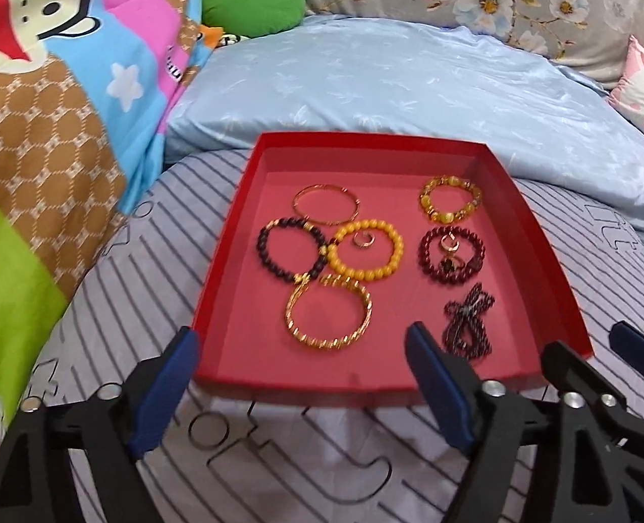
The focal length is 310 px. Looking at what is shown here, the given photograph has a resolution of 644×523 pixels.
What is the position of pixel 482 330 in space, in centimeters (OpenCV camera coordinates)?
(11.2, 4.9, 19.2)

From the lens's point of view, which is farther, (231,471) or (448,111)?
(448,111)

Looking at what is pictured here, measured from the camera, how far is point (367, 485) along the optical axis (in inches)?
5.57

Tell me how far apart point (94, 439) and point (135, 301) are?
7.67 inches

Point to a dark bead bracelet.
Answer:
(291, 250)

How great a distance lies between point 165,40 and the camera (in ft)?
1.052

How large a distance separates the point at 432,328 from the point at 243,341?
130 mm

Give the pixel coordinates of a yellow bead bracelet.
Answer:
(367, 251)

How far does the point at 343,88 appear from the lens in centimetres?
39.0

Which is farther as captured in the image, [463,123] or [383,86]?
[383,86]

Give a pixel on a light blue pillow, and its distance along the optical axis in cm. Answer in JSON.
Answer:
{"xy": [375, 80], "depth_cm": 41.9}

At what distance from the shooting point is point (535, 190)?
0.999 ft

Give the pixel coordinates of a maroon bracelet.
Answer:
(450,255)

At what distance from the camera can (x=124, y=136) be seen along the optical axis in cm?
27.4

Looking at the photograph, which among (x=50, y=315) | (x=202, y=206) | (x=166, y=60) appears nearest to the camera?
(x=50, y=315)

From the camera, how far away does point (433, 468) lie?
14.5 centimetres

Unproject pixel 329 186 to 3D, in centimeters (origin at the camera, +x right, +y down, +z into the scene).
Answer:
(0.8, -7.3, 29.9)

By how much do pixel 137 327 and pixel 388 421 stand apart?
0.614 feet

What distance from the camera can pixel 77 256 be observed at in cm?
22.4

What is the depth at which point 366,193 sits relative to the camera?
296mm

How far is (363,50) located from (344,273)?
1.858 feet

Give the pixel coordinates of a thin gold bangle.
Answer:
(325, 206)

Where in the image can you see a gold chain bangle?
(329, 318)
